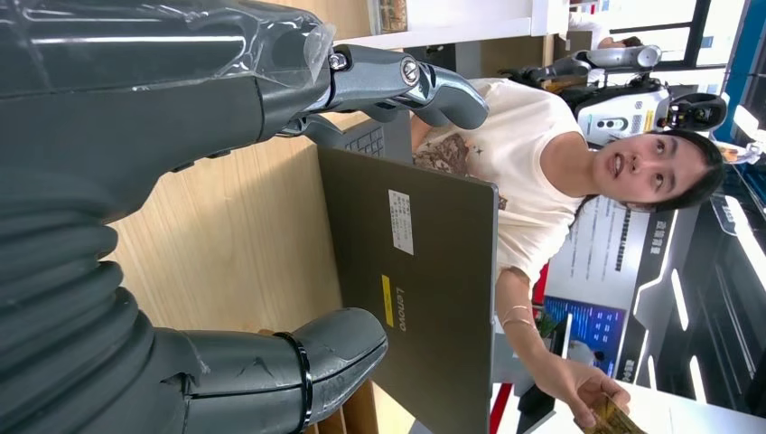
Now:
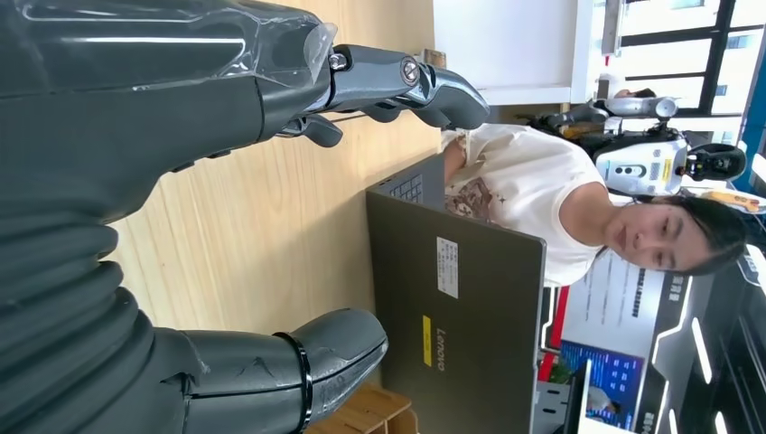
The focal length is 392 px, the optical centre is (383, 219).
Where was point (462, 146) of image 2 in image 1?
hidden
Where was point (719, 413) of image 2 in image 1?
[694, 357]
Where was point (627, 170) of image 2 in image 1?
[609, 124]
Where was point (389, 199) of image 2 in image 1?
[343, 153]
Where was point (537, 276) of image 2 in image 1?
[490, 223]
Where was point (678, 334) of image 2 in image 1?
[658, 286]
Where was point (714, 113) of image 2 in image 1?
[699, 65]
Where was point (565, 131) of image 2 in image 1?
[548, 86]
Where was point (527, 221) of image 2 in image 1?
[507, 173]
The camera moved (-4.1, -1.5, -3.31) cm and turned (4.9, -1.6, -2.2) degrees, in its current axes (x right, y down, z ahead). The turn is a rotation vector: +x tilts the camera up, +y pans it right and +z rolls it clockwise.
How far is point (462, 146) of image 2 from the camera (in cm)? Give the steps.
Same point in image 1: hidden, so can't triangulate
Depth by eye ≈ 105.2 cm
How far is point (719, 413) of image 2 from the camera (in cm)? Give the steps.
Same point in image 1: (694, 357)
Lens distortion: small
Without the rotation = (694, 357) rotated by (-4.9, 1.6, 2.2) degrees = (718, 413)
Disparity in x = 718 - 719 = -1 px, too small to triangulate
Depth by eye ≈ 414.7 cm
